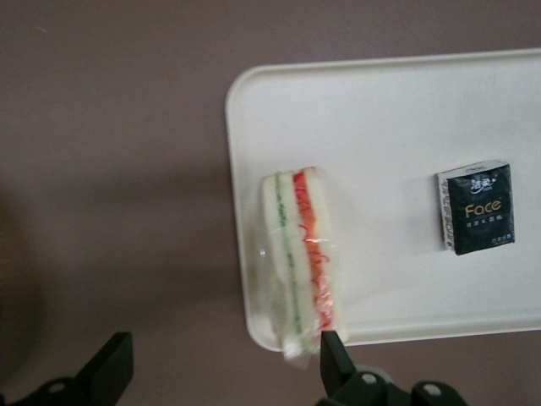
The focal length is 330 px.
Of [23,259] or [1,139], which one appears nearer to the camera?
[1,139]

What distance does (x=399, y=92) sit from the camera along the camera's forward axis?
11.12 inches

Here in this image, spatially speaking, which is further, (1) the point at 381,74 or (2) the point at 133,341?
(2) the point at 133,341

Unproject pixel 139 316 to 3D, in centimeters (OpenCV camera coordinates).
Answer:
(-13.3, 11.0, 32.7)

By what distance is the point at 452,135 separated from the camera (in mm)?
292

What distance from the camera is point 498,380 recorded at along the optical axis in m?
0.36

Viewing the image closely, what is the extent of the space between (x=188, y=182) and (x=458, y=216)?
9.30 inches

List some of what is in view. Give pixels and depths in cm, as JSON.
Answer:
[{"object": "sandwich", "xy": [297, 258], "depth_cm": 25.1}, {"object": "tabletop", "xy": [111, 127], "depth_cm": 28.3}, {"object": "tray", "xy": [397, 136], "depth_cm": 29.1}]

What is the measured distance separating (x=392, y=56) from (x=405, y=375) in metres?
0.32

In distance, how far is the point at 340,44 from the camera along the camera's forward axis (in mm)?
273

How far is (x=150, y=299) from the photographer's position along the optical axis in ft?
1.06

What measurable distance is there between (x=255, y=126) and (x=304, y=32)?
8.6 cm

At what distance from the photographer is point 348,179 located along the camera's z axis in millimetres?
299

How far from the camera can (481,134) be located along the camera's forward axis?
0.961 ft

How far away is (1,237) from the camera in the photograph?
0.994 ft

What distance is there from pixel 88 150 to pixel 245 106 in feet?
0.47

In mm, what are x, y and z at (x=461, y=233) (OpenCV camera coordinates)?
(163, 22, 281)

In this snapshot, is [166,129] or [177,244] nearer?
[166,129]
